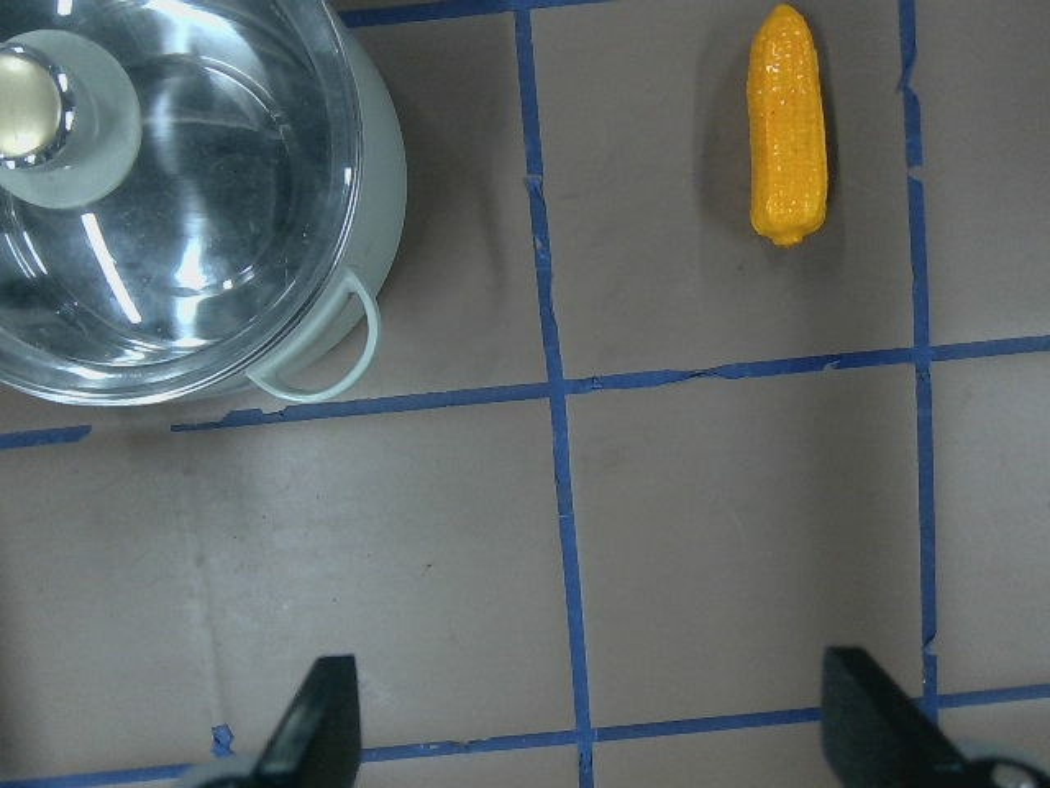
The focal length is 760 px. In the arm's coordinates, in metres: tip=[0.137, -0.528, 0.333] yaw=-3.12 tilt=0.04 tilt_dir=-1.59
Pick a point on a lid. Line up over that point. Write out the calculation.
Lid: at (181, 138)
Spot straight below the gripper: (548, 456)
Gap right in the image ≈ -0.187 m
Gap up in the image ≈ 0.180 m
Image right, in the arm's axes = (cos(yaw), sin(yaw)) = (cos(-3.12), sin(-3.12)) = (-1.000, -0.022)
Image up, in the arm's axes = (-sin(yaw), cos(yaw)) = (0.022, -1.000)
Move = gap right × image right + gap up × image up = -0.187 × (-1.000, -0.022) + 0.180 × (0.022, -1.000) = (0.191, -0.176) m
Goal = tip + move = (0.137, -0.528) + (0.191, -0.176) = (0.328, -0.704) m
Length of the move = √(0.191² + (-0.176)²) = 0.260 m
Lined up before the move (within 0.02 m)? 0.260 ≥ 0.02, so no
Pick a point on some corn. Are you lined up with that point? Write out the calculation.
Corn: at (785, 107)
Spot straight below the gripper: (548, 456)
Gap right in the image ≈ 0.137 m
Gap up in the image ≈ 0.205 m
Image right, in the arm's axes = (cos(yaw), sin(yaw)) = (cos(-3.12), sin(-3.12)) = (-1.000, -0.022)
Image up, in the arm's axes = (-sin(yaw), cos(yaw)) = (0.022, -1.000)
Move = gap right × image right + gap up × image up = 0.137 × (-1.000, -0.022) + 0.205 × (0.022, -1.000) = (-0.132, -0.208) m
Goal = tip + move = (0.137, -0.528) + (-0.132, -0.208) = (0.005, -0.736) m
Length of the move = √((-0.132)² + (-0.208)²) = 0.246 m
Lined up (within 0.02 m)? 0.246 ≥ 0.02, so no
